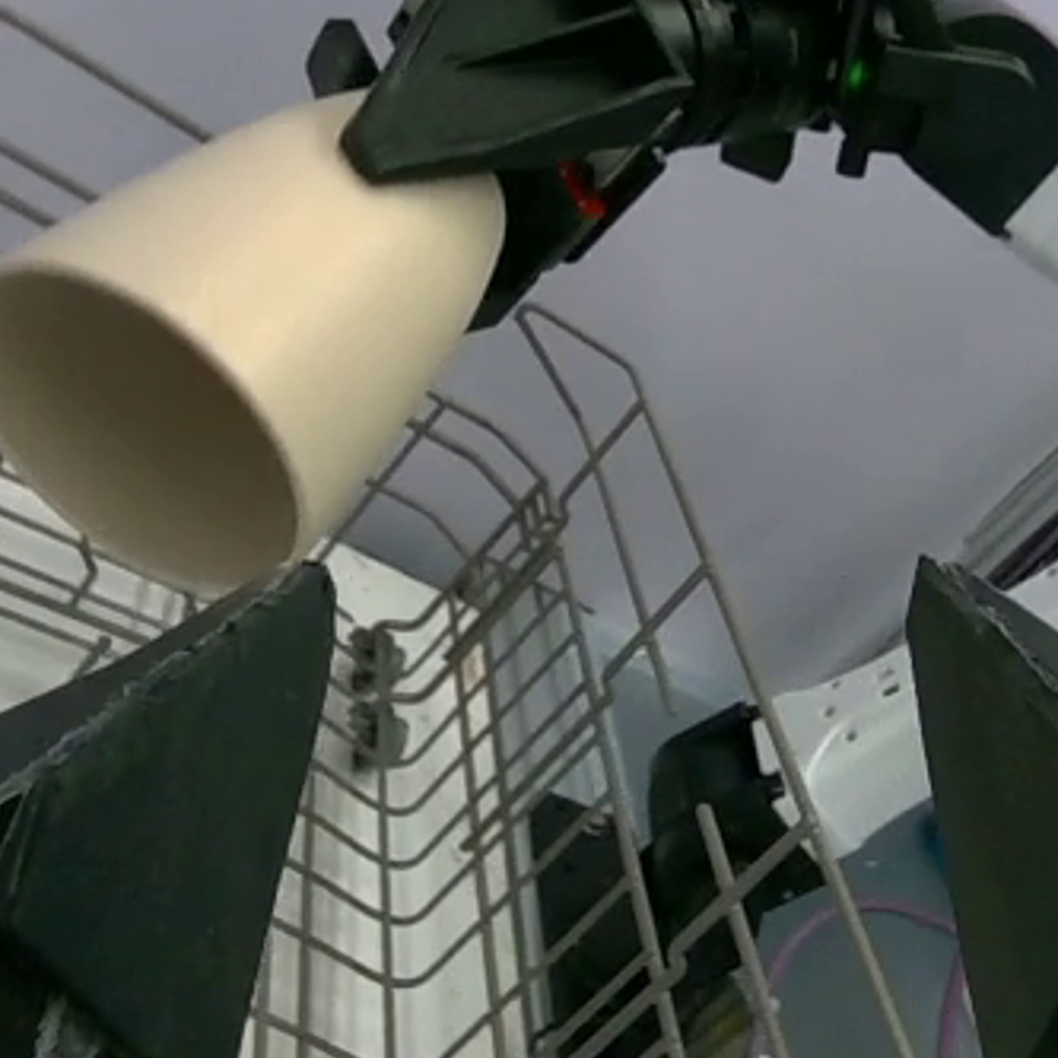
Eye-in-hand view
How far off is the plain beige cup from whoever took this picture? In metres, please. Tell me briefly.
I'd say 0.216 m.
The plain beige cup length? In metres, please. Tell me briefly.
Best guess, 0.117 m.
